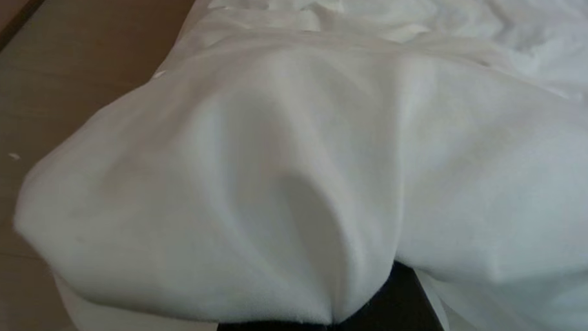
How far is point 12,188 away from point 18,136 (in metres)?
0.186

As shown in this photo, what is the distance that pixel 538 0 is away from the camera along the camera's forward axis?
2.689 feet

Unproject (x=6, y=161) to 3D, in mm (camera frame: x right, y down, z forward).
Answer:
(-723, -9, 1010)

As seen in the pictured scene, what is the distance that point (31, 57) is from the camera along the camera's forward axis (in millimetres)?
1261

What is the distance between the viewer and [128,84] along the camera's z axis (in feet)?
4.273

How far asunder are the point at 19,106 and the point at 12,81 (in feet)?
0.377

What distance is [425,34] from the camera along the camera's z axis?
0.574 meters

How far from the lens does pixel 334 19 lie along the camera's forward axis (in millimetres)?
562

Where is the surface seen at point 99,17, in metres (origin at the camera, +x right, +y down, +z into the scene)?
(-0.717, -0.543, 1.483)

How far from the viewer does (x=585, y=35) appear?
2.428ft

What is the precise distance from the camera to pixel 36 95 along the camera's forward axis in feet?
3.848

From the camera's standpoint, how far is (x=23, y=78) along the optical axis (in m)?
1.199

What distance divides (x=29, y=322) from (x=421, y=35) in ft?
2.858

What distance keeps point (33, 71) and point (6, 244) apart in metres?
0.605

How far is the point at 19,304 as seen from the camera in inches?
31.93

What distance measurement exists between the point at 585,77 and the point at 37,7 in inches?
63.41

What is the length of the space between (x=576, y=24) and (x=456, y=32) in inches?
12.19

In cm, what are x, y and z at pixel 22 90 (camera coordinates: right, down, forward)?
(-79.2, -21.8, 117.0)
